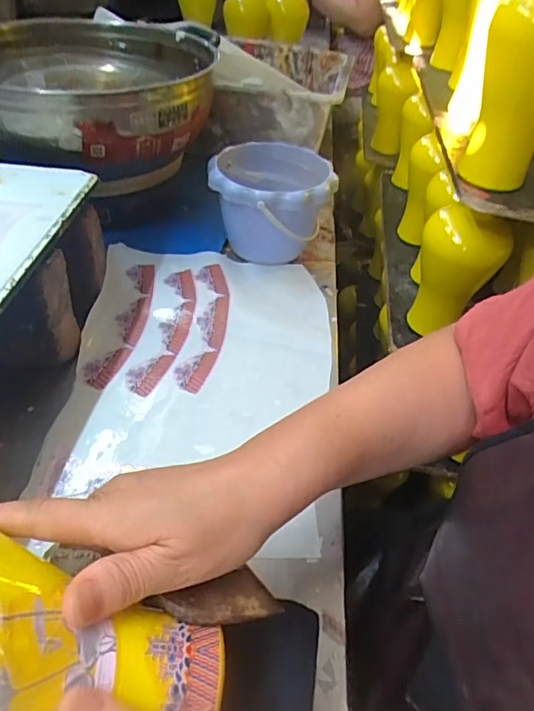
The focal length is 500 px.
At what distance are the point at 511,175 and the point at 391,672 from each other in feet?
1.550

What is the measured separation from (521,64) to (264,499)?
0.446m

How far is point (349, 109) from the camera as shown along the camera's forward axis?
2115 mm

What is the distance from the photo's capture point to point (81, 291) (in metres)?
0.514

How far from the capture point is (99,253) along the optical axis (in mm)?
537

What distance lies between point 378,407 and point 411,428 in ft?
0.091

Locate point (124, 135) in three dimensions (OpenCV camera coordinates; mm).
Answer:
(-161, -248, 560)

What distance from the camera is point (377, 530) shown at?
41.2cm

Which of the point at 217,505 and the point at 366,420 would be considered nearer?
the point at 217,505

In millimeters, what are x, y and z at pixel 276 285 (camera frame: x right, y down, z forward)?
(13, -91, 640)

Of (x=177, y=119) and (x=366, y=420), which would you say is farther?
(x=177, y=119)

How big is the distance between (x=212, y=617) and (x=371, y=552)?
0.203 meters

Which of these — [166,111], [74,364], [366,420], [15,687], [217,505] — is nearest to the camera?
[15,687]

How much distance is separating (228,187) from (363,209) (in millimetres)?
950

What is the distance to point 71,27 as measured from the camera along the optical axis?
731mm

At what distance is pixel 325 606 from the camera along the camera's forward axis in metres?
0.358

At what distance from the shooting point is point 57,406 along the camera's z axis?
0.467 metres

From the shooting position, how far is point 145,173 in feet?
2.065

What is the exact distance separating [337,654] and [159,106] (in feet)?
1.888

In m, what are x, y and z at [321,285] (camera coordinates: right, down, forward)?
(0.072, -0.092, 0.652)

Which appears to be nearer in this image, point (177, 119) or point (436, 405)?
point (436, 405)

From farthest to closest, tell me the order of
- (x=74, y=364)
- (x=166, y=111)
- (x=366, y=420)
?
(x=166, y=111), (x=74, y=364), (x=366, y=420)

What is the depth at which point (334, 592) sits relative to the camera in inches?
14.35
